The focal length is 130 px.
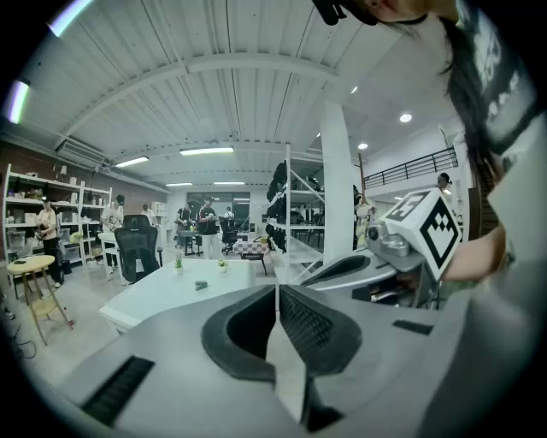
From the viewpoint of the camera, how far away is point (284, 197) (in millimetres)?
1507

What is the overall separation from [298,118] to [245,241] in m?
2.63

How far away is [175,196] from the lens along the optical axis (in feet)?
16.09

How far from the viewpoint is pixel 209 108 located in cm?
164.8

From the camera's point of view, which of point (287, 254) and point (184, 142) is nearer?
point (287, 254)

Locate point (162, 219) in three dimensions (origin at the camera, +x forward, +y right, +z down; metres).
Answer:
(4.802, -5.095, -0.055)

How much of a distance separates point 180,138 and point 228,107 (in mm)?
1554

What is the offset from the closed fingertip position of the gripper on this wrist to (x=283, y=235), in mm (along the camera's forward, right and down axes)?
(1389, 96, 124)

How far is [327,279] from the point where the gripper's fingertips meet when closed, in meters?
0.06

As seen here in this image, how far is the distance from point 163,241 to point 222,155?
4.70 m

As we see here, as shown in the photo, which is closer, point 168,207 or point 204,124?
point 204,124

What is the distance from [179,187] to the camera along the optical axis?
4.88 m

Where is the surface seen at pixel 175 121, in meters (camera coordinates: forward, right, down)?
(1.775, -1.934, -1.936)

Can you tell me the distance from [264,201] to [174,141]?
3572 millimetres

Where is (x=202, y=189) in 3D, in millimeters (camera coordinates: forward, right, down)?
(4863, -2961, -1293)

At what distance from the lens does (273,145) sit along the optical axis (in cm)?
281.3

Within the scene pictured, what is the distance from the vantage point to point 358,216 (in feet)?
4.51

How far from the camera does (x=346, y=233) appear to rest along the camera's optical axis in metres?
1.31

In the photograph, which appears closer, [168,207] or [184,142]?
[184,142]

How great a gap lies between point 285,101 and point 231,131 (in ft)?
4.36

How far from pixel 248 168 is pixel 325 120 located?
367.4 cm

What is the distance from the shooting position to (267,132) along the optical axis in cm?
246.9

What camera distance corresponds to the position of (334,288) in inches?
4.53

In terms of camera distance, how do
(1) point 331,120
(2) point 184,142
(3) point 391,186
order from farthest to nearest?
(3) point 391,186, (2) point 184,142, (1) point 331,120

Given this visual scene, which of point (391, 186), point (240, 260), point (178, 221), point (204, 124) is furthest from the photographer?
point (391, 186)

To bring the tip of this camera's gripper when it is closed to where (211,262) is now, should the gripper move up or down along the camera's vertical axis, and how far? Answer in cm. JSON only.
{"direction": "down", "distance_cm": 28.2}

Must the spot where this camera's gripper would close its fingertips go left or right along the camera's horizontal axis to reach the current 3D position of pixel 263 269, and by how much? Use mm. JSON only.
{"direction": "left", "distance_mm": 249}
